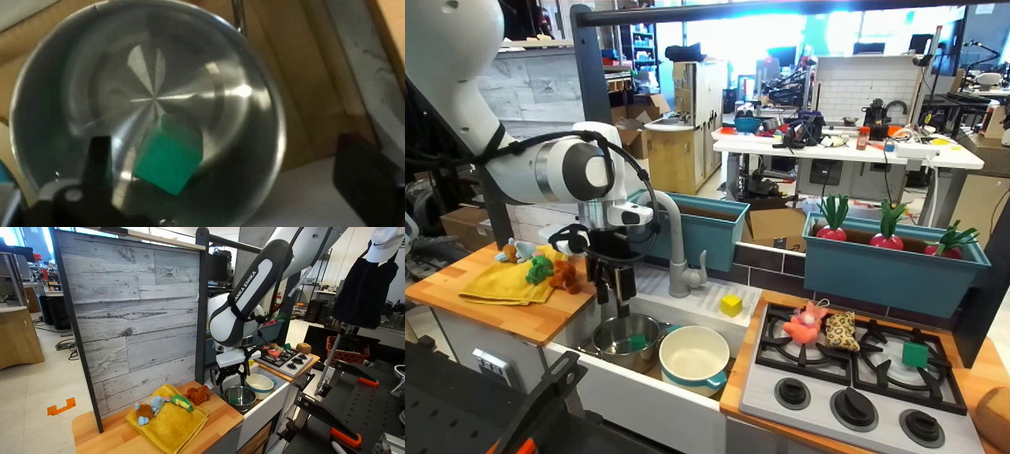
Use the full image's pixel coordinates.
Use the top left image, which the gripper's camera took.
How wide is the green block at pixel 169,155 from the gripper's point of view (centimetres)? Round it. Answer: That'd be about 3 centimetres.
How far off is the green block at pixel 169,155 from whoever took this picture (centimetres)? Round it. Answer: Depth: 24 centimetres.
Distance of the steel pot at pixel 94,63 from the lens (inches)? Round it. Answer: I'd say 10 inches.
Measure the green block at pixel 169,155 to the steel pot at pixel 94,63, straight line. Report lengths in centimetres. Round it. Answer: About 7 centimetres, straight-line.
